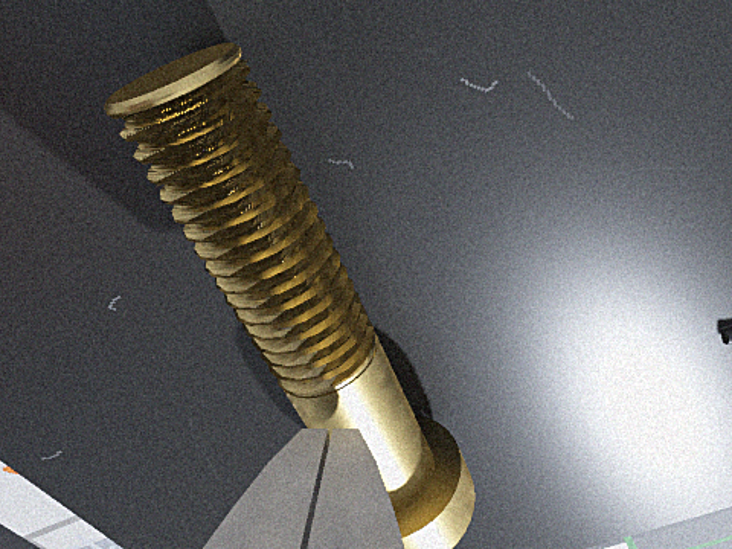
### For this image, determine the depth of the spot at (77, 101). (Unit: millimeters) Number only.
93

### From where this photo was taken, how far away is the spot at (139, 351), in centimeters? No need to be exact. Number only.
12

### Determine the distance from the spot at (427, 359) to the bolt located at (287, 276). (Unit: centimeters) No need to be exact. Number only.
5

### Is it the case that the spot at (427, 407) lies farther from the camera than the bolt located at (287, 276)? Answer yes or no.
Yes.

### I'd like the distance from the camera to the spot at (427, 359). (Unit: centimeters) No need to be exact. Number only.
13

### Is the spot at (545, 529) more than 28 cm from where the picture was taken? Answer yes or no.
No.

